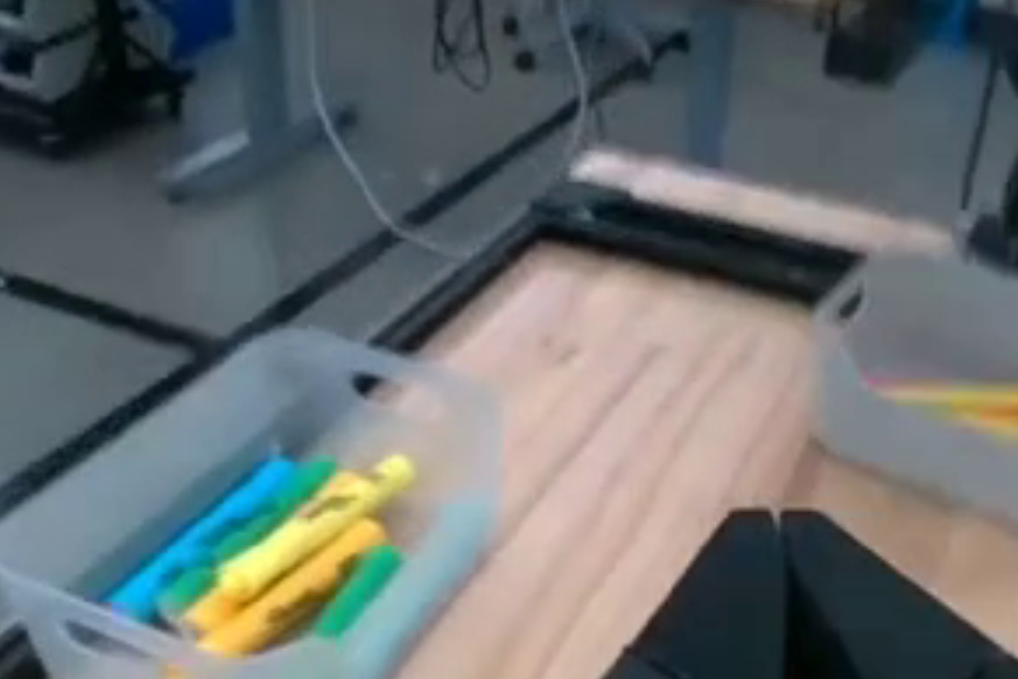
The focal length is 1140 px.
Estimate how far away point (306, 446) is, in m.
0.600
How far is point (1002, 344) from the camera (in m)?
0.696
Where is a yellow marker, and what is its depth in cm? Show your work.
Position in the image: (348, 502)
Opposite edges: (187, 619), (404, 459)
Size in the image = √((404 - 187)² + (619 - 459)²) = 270 px
Real size ≈ 13.0 cm
Depth = focal length × real size / size in the image = 1140 × 13.0 / 270 = 54.9 cm
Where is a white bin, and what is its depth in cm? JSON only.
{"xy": [925, 316], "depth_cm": 70.3}
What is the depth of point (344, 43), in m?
3.734
